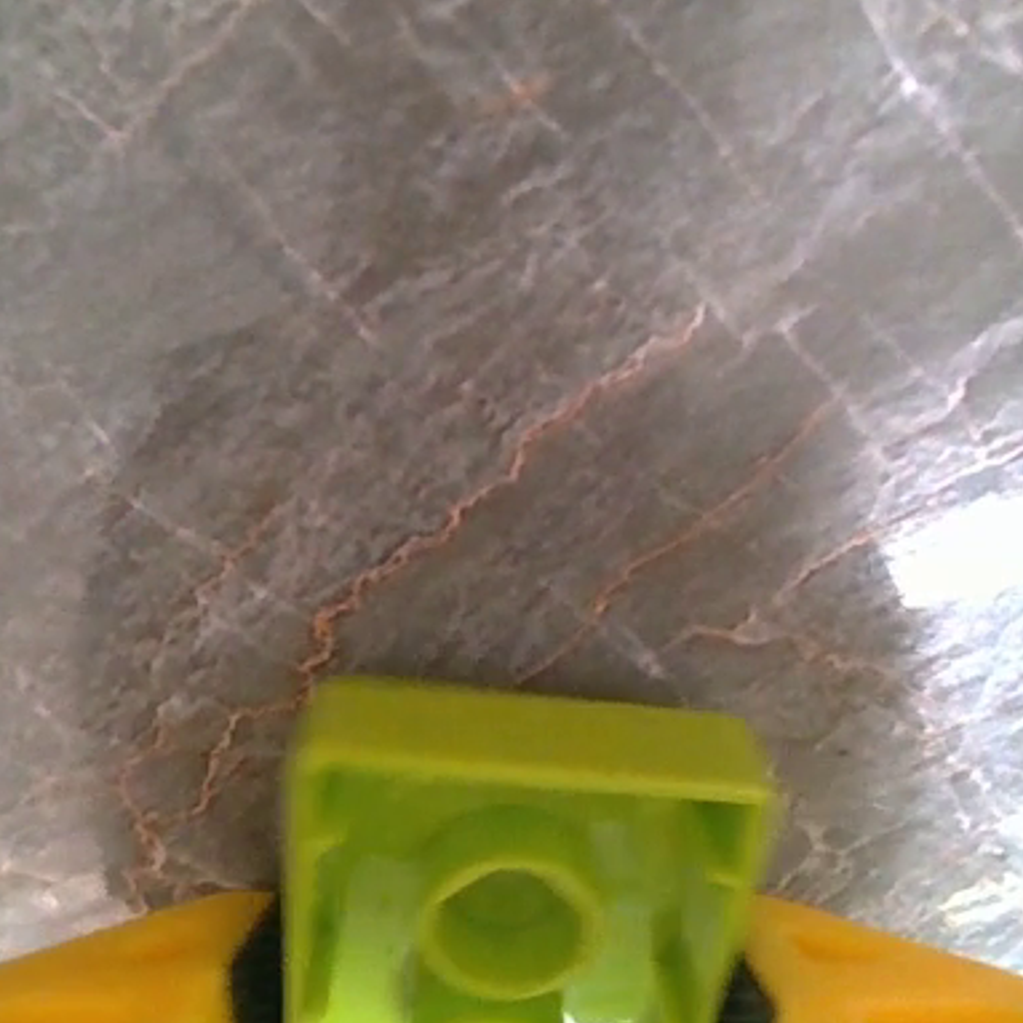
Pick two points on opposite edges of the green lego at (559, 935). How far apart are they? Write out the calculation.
True size ≈ 3.3 cm
Opposite edges: (286, 933), (740, 937)
Apparent size = sqrt((740 - 286)^2 + (937 - 933)^2) = 454 px
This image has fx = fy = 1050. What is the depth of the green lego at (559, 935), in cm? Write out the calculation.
Distance from the camera = focal length * true size / apparent size = 1050 * 3.3 / 454 = 7.6 cm
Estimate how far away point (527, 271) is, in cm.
6.9
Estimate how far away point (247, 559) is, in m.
0.078
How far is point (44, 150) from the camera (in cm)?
6.6
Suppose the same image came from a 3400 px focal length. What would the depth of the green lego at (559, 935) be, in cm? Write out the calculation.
Distance from the camera = focal length * true size / apparent size = 3400 * 3.3 / 454 = 24.7 cm
